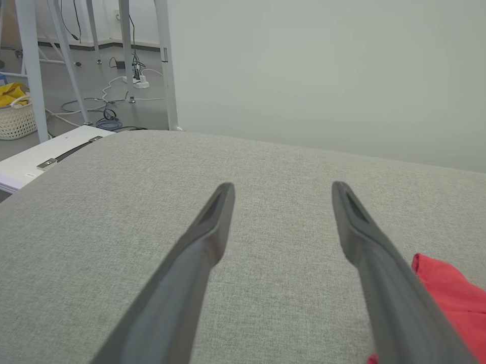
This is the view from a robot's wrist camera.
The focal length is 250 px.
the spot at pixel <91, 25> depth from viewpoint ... 2098 millimeters
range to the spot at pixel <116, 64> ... 2195 millimeters
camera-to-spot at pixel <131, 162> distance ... 382 millimeters
